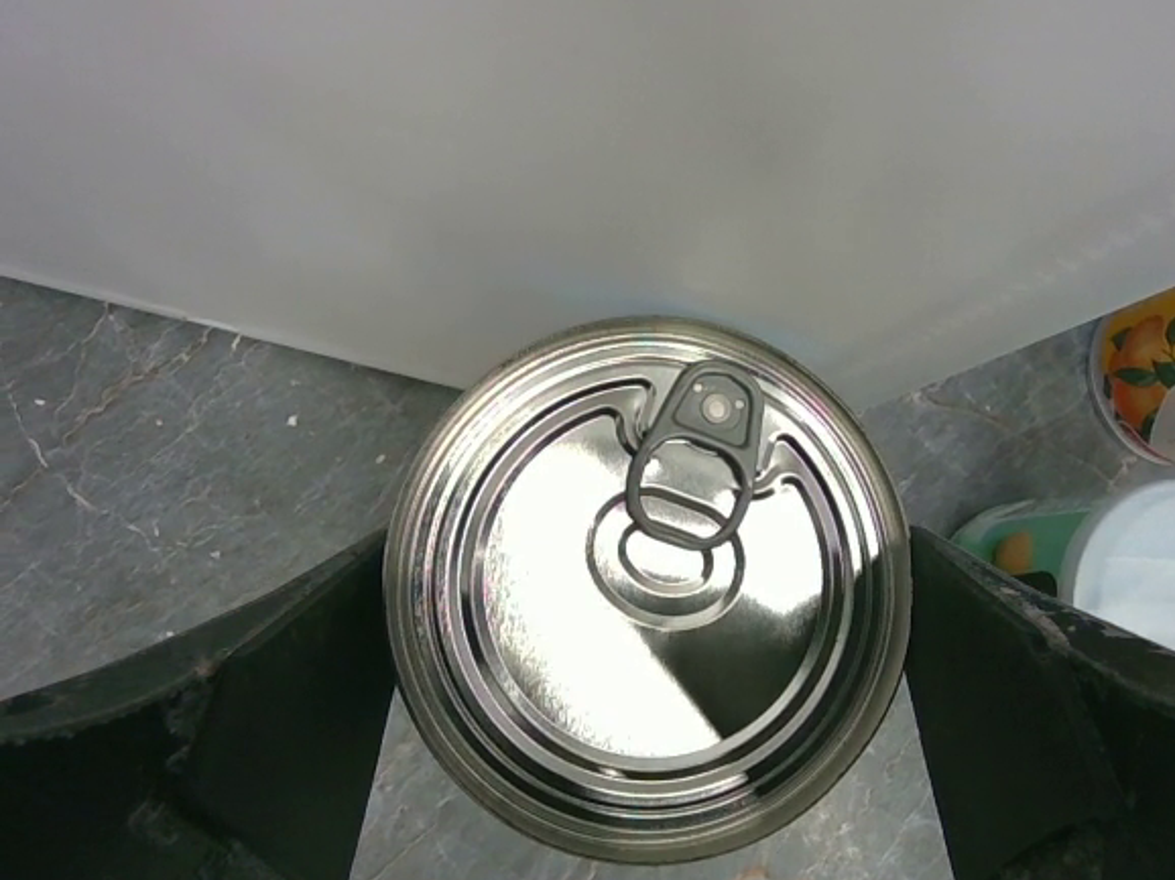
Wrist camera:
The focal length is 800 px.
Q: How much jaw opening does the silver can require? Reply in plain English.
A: 81 millimetres
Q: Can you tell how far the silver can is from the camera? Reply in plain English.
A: Roughly 125 millimetres.
